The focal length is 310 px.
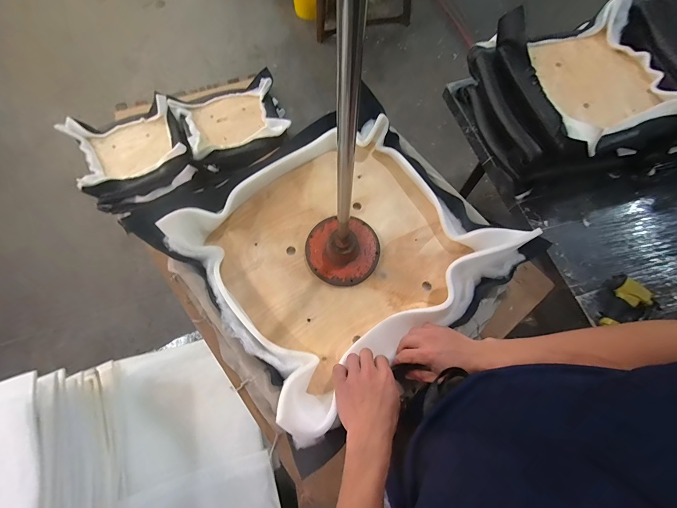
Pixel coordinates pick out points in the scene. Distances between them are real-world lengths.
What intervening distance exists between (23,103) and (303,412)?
2.547m

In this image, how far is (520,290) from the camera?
64.1 cm

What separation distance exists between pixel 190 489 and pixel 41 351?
37.78 inches

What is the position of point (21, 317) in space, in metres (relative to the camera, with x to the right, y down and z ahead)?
(-1.639, 0.328, 1.586)

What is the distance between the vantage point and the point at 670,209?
1.001 meters

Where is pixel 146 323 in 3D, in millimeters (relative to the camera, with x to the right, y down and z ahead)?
(-1028, 369, 1639)

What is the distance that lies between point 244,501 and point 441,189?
139.3 centimetres

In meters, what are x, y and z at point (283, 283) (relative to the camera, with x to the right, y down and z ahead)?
(-0.106, 0.057, 0.598)

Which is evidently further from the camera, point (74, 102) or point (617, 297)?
point (74, 102)

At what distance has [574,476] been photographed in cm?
18.4

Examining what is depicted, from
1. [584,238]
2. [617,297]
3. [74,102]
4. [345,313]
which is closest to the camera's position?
[345,313]

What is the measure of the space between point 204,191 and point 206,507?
1.375 m

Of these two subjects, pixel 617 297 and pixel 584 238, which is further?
pixel 584 238

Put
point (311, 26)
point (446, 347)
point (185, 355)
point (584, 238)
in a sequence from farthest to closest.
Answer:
point (311, 26) > point (185, 355) > point (584, 238) > point (446, 347)

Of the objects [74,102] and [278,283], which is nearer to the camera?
[278,283]

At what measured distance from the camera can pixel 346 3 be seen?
19.4cm

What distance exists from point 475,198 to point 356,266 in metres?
1.631

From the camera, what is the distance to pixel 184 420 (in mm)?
1269

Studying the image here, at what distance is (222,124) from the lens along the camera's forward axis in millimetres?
1587

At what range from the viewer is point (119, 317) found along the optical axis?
5.236ft

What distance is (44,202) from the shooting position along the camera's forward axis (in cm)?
177.1

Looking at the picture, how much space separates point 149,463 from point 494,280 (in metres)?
1.392

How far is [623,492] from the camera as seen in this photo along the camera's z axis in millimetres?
162
